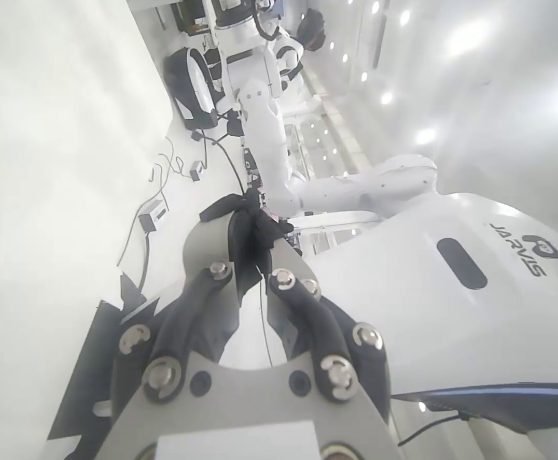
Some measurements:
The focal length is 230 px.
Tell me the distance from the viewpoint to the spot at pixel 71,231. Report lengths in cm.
roughly 27.0 centimetres
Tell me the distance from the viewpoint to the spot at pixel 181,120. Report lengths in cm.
roughly 230.3 centimetres
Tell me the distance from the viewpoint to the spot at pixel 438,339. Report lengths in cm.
roughly 29.3 centimetres
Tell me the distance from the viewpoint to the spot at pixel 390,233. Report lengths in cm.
roughly 38.8 centimetres
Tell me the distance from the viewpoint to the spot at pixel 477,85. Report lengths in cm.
roughly 365.8 centimetres
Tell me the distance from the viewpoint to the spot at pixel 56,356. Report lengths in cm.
roughly 23.9 centimetres
